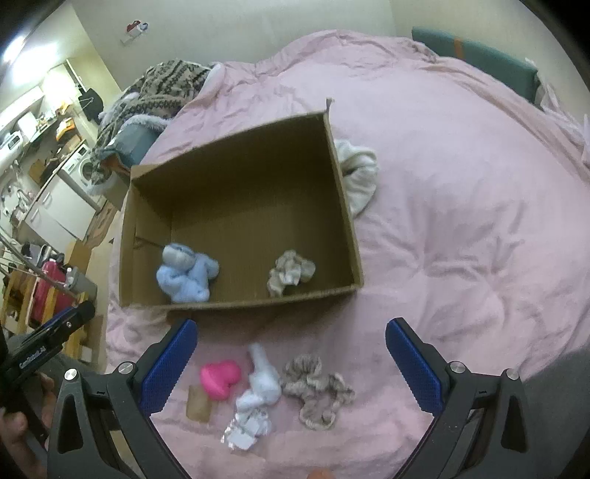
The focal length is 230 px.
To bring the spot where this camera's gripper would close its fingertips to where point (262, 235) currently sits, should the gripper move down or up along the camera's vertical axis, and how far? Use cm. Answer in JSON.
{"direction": "up", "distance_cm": 6.3}

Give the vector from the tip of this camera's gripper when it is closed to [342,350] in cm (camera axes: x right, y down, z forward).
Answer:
(4.8, 6.0, 8.3)

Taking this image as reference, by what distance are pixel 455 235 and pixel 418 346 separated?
0.242 meters

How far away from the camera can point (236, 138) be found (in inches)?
8.99

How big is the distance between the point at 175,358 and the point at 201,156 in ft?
0.807

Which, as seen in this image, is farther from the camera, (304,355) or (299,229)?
(299,229)

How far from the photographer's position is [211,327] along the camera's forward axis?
272 millimetres

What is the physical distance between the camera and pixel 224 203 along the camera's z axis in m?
0.328

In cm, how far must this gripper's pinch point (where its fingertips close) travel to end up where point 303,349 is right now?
11.9

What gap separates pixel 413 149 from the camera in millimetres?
340

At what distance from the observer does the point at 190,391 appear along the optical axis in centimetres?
22.6

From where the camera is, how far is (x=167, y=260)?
246 millimetres

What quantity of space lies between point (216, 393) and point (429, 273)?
0.281 metres

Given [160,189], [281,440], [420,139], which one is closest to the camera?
[281,440]

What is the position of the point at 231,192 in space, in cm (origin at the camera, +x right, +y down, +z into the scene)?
(-9.6, -9.7, 32.9)

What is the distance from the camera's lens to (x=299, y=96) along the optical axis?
63.9 cm

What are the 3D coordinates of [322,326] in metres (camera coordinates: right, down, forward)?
(0.031, 0.077, 0.236)

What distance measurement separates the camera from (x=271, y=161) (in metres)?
0.281

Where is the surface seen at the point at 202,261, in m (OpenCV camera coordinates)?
(-0.117, 0.008, 0.278)

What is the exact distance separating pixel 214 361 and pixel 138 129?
0.692 metres

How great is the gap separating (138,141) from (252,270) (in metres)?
0.589

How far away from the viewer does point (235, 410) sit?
20.6cm

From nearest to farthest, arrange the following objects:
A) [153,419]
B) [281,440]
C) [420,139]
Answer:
[281,440] → [153,419] → [420,139]

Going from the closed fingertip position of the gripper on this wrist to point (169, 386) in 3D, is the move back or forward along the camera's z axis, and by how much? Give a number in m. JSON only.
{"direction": "back", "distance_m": 0.058}

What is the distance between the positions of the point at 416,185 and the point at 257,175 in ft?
0.790

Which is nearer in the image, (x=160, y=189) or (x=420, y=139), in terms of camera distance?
(x=160, y=189)

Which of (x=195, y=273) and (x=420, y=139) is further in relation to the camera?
(x=420, y=139)
